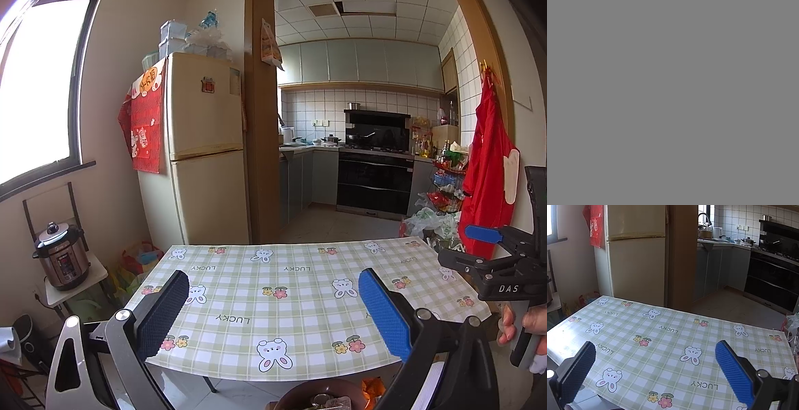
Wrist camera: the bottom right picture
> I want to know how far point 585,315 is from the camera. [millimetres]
Approximately 753 mm.
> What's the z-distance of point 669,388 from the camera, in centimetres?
Estimated at 43.4 cm.
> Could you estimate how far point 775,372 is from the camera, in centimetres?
I'd say 47.0 cm.
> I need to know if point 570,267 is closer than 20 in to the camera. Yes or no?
no
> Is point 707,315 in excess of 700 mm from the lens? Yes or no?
yes
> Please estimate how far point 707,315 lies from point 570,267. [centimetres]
Approximately 160.2 cm.
